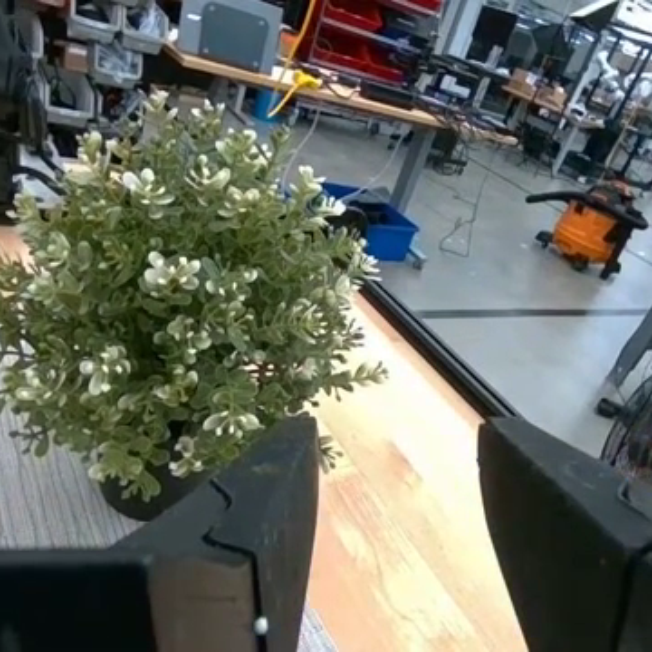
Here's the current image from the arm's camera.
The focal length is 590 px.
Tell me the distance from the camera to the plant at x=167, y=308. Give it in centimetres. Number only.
23.1

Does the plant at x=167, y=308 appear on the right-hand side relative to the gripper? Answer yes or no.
no

